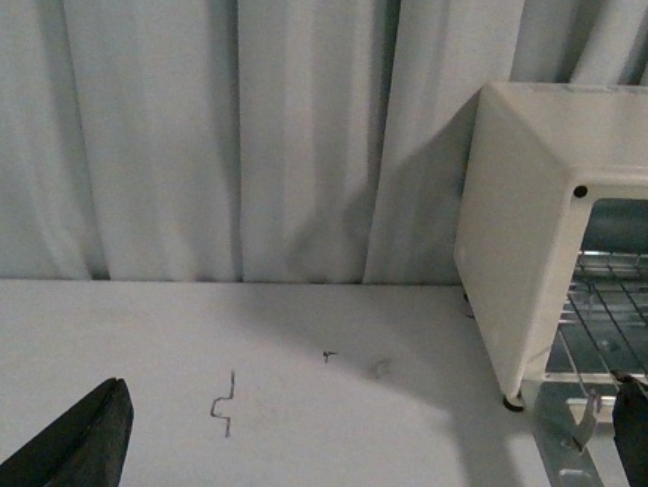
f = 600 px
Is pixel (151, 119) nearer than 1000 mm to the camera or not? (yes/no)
yes
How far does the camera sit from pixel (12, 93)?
approx. 469 mm
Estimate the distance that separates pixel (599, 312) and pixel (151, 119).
approx. 401 mm
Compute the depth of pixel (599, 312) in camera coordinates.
approx. 490 mm
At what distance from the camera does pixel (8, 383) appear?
approx. 455 mm
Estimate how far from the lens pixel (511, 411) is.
approx. 449 mm
